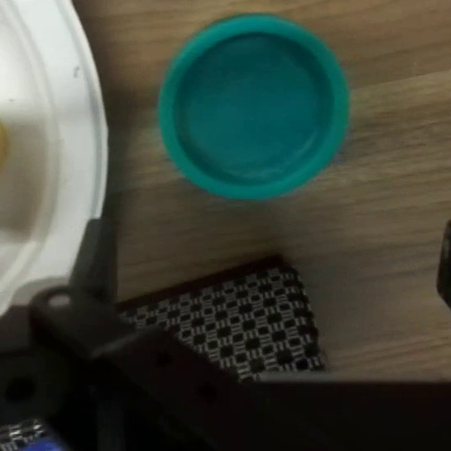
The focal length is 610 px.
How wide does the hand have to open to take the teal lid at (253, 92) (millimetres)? 51 mm
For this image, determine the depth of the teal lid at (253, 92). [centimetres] 16.6 cm
